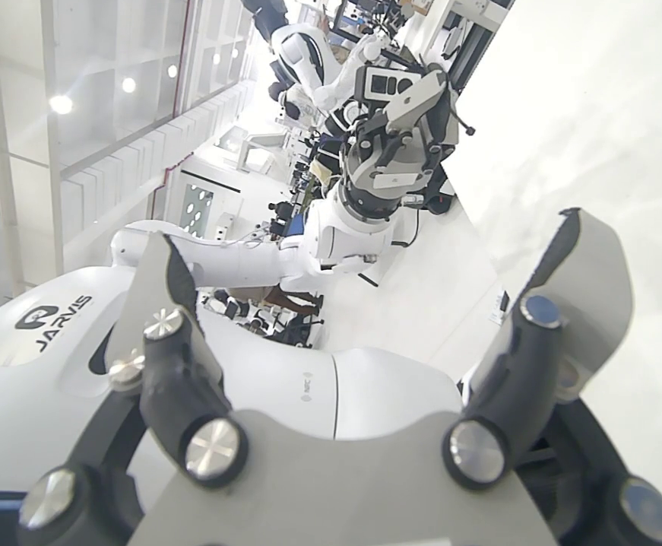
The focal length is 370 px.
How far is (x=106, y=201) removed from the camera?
4.376 meters

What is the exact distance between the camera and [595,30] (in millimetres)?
309

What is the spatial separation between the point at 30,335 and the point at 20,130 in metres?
4.014

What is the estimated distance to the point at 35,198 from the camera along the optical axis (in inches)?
142.59

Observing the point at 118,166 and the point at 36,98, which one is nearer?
the point at 36,98

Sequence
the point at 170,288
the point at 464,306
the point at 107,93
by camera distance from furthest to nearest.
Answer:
the point at 107,93 > the point at 464,306 > the point at 170,288

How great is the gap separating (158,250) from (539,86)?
47.6 centimetres

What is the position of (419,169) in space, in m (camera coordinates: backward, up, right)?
(-0.282, 0.091, 0.080)

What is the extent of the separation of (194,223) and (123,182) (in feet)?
4.294

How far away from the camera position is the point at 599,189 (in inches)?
10.50

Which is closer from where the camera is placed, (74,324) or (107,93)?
(74,324)

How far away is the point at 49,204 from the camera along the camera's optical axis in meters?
3.654

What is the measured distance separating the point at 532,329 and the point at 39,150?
14.467 feet

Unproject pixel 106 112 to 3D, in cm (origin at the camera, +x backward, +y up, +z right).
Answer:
(-409.5, 197.4, -269.5)

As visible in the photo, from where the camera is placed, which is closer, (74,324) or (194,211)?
(74,324)

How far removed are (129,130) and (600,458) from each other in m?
5.573

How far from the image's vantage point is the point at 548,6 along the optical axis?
40.3 cm

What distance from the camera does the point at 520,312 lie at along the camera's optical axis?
0.250ft

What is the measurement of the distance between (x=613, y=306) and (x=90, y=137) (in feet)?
17.071

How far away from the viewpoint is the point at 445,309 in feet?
6.324

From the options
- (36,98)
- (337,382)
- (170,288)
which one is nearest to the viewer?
(170,288)

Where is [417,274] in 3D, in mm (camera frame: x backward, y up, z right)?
(-2406, 8, 638)

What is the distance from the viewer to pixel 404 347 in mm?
2325
